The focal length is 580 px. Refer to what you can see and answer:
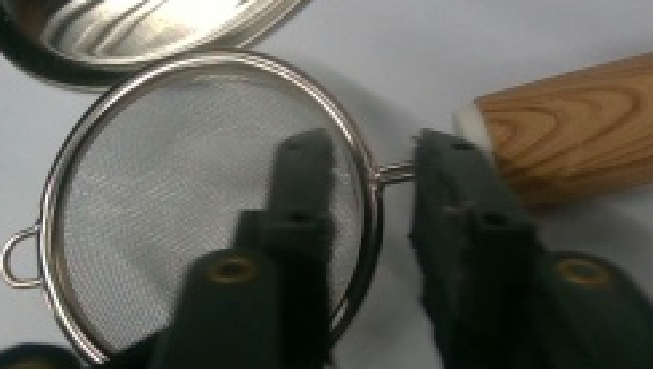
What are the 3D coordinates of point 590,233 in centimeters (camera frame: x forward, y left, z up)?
(12.0, -5.3, -1.0)

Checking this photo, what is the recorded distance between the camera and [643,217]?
0.12m

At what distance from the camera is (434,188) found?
88mm

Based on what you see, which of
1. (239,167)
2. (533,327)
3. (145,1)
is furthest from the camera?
(145,1)

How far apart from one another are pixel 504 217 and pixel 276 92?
0.07 m

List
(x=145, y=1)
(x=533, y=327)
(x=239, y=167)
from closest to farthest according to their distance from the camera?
1. (x=533, y=327)
2. (x=239, y=167)
3. (x=145, y=1)

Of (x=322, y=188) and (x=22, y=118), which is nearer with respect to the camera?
(x=322, y=188)

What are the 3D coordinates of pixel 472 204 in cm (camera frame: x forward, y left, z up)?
(7.6, -1.9, -0.3)

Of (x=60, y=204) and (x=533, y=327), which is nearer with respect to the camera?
(x=533, y=327)

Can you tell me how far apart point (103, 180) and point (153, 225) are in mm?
18

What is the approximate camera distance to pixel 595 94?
0.10m

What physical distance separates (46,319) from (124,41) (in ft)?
0.26

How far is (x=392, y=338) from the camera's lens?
0.410 ft

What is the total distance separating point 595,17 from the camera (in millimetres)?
131

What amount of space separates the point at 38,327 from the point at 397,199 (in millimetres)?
99

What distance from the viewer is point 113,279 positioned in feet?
0.43

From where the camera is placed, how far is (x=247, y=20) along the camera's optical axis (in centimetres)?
15.4

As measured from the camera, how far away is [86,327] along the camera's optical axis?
126mm

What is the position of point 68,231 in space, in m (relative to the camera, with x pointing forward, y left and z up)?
(0.135, 0.060, -0.011)

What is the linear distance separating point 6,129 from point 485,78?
0.14m

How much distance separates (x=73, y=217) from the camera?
0.14m

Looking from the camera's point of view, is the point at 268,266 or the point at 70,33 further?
the point at 70,33
